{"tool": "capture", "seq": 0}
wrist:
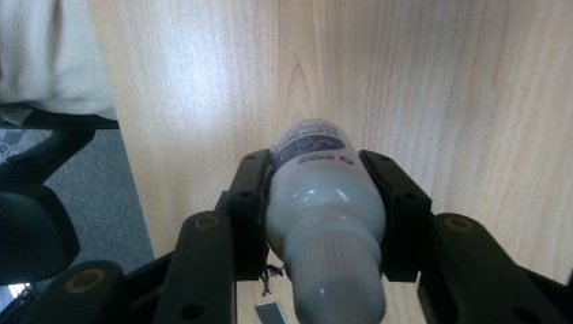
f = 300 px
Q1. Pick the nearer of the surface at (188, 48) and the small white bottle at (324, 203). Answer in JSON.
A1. {"value": "small white bottle at (324, 203)"}

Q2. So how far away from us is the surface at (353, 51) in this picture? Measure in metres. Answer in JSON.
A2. {"value_m": 0.183}

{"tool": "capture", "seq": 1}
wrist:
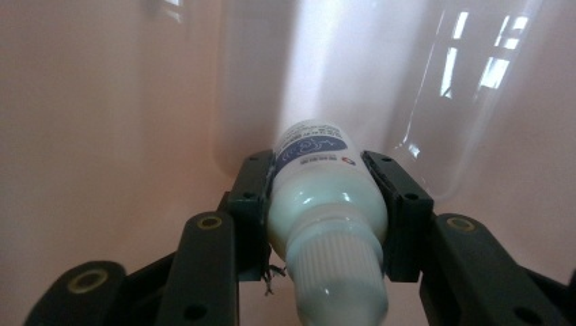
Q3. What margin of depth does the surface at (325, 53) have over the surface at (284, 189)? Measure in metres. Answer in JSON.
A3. {"value_m": 0.070}

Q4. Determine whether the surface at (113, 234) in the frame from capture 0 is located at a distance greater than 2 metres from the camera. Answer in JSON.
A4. {"value": false}

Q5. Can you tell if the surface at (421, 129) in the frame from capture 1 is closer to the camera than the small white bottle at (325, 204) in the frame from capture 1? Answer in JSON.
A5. {"value": false}

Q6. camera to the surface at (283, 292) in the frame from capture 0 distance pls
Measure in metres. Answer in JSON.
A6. {"value_m": 0.263}

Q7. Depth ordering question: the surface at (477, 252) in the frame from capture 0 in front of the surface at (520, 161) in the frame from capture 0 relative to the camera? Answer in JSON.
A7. {"value": true}

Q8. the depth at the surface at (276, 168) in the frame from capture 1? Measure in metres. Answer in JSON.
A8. {"value_m": 0.093}

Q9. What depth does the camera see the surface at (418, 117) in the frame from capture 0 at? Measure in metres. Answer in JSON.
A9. {"value_m": 0.200}

